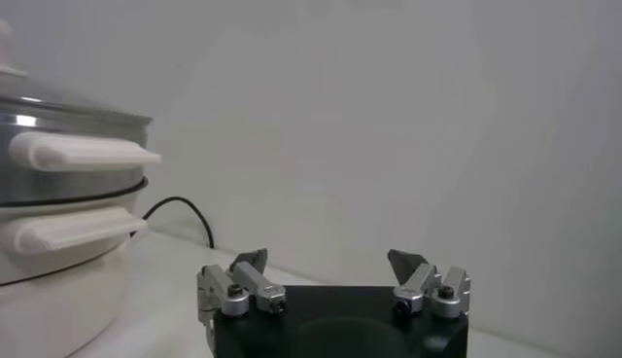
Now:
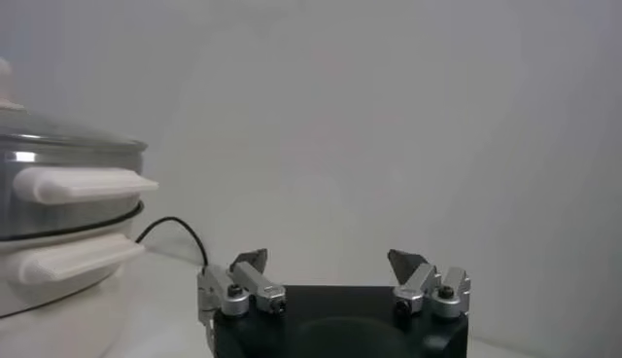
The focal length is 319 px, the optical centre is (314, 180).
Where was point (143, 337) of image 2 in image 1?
[145, 314]
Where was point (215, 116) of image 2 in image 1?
[223, 95]
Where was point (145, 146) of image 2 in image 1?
[150, 120]
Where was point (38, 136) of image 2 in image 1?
[37, 100]
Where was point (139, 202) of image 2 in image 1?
[143, 178]
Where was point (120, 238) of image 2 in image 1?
[121, 212]
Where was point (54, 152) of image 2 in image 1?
[53, 117]
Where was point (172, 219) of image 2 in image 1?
[179, 199]
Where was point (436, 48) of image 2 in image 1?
[457, 28]
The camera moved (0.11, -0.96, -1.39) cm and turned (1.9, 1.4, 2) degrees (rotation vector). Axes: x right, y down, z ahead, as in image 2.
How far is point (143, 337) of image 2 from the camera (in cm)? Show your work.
Match in image 1: (145, 314)
Lens distortion: small
Corrected for the turn = (145, 314) rotated by (-1.9, -1.4, -2) degrees = (137, 335)
Shift in x = 137 - 143 = -6 px, too small to triangulate
Depth by eye ~ 36.9 cm
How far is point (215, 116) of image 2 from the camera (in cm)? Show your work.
Match in image 1: (223, 95)
Lens distortion: small
Corrected for the turn = (223, 95) rotated by (-1.9, -1.4, -2) degrees = (213, 109)
Shift in y = 109 - 116 = -7 px, too small to triangulate
Depth by eye ~ 58.0 cm
